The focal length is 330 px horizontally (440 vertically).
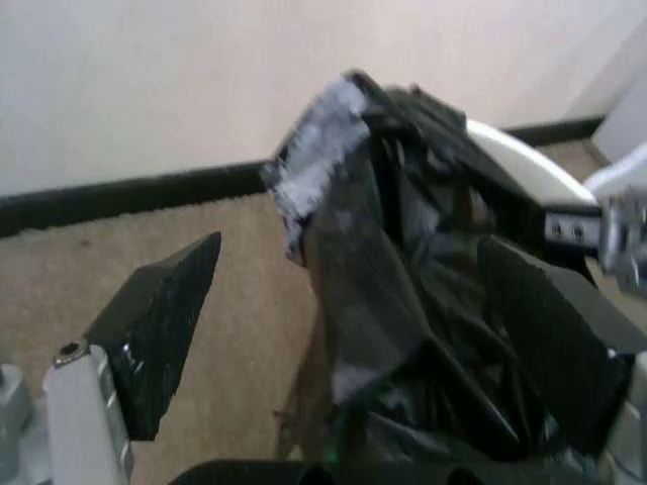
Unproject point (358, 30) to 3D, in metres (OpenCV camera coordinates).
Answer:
(0.052, -0.228, 0.460)

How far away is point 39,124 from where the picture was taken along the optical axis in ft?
1.27

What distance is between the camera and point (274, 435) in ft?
1.29

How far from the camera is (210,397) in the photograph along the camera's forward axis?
404 mm

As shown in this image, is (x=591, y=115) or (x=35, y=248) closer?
(x=35, y=248)

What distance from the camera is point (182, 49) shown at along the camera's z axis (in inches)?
15.46

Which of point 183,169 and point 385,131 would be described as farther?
point 183,169

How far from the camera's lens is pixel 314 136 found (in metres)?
0.29

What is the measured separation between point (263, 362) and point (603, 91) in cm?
92.0

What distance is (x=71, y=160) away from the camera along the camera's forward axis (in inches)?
16.80

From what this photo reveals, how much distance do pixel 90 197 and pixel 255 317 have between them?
268 mm

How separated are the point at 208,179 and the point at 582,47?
0.75 meters

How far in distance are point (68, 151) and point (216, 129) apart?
0.19 meters

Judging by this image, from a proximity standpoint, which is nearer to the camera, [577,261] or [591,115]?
[577,261]

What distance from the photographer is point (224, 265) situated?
49.9cm

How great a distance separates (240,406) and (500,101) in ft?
2.16

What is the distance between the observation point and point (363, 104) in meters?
0.26

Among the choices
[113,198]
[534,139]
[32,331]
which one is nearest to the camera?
[32,331]

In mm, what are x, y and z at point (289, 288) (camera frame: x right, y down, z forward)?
(-49, 49, 499)

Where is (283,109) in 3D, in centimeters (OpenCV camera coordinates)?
(-5.8, -15.6, 49.9)

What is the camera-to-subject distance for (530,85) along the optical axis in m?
0.67

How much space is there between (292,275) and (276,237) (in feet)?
0.20

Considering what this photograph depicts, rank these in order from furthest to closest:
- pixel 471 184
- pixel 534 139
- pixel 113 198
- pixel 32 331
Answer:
pixel 534 139, pixel 113 198, pixel 32 331, pixel 471 184
